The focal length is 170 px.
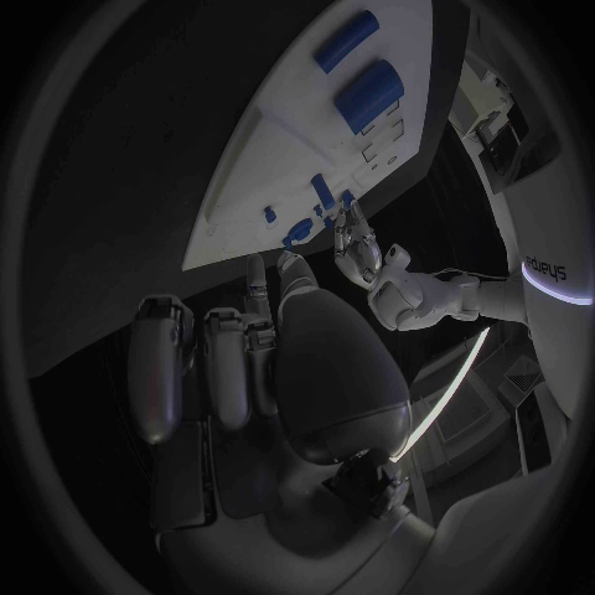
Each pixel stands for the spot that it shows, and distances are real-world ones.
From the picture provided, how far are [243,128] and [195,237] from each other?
0.124 meters

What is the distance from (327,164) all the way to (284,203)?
0.072 m

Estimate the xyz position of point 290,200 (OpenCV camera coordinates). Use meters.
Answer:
(-0.003, -0.106, 0.216)

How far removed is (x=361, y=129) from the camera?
0.123 metres

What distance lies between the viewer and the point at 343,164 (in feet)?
0.743

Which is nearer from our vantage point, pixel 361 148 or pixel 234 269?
pixel 361 148

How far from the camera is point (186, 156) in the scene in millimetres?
101

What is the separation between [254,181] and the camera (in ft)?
0.483

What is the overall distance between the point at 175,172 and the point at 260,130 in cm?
7.8

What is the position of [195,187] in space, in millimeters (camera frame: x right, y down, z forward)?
(-95, -84, 132)

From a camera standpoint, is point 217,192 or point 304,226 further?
point 304,226

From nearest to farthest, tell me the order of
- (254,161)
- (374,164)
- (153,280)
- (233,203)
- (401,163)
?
1. (254,161)
2. (233,203)
3. (153,280)
4. (374,164)
5. (401,163)

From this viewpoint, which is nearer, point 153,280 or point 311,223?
point 153,280

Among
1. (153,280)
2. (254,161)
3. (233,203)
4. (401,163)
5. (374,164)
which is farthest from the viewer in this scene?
(401,163)

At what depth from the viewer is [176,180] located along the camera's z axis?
11.2 centimetres

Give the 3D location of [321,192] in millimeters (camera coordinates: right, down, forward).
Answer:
(37, -106, 196)

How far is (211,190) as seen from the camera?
13.9 cm

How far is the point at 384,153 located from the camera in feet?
0.760

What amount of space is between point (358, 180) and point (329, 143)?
0.561 ft

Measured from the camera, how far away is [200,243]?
19.9cm

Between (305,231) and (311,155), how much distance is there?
211mm

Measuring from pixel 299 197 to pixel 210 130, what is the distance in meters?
0.149

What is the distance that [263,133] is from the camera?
0.341 feet
